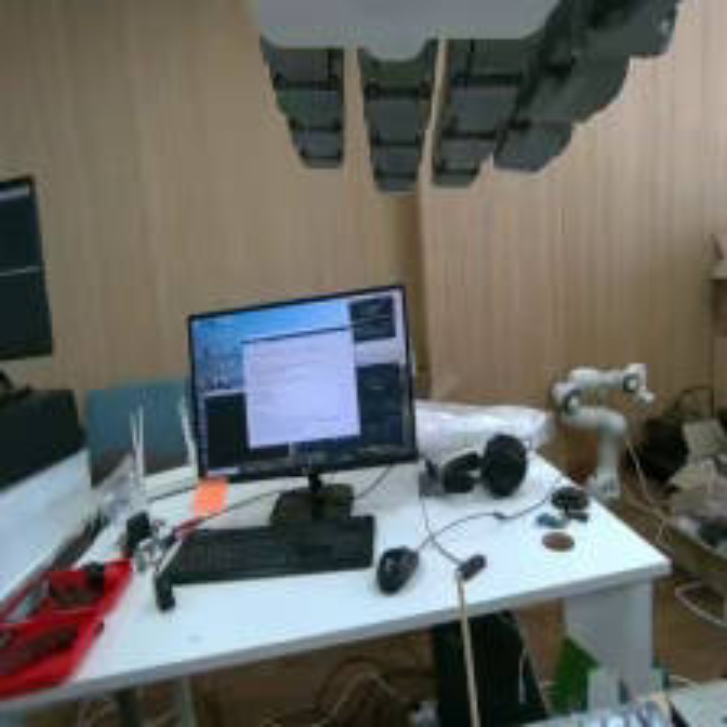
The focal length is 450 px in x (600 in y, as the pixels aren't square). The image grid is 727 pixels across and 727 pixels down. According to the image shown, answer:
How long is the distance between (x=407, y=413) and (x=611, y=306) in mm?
2316

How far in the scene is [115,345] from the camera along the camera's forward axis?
2.718 m

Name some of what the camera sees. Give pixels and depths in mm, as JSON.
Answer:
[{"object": "white desk", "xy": [511, 566], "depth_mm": 813}, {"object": "monitor", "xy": [303, 387], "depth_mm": 1081}]

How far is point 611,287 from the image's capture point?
9.216 ft

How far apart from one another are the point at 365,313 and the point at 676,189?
2689mm

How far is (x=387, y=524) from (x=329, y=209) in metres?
1.973

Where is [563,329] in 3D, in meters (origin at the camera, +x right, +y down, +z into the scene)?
(1.168, -0.147, 2.660)

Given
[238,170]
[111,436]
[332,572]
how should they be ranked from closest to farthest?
[332,572]
[111,436]
[238,170]

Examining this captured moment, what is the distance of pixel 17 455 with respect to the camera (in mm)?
1078

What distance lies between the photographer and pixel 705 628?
1772mm

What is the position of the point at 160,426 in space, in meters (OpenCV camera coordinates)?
(-1.125, 0.265, 2.400)

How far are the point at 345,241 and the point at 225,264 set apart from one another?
74.0 centimetres

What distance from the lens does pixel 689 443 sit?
2.344 m

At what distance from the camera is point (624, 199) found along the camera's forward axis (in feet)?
9.064

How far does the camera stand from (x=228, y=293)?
8.943 ft

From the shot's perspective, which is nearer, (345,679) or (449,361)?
(345,679)

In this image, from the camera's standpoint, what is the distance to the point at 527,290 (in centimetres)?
261.6
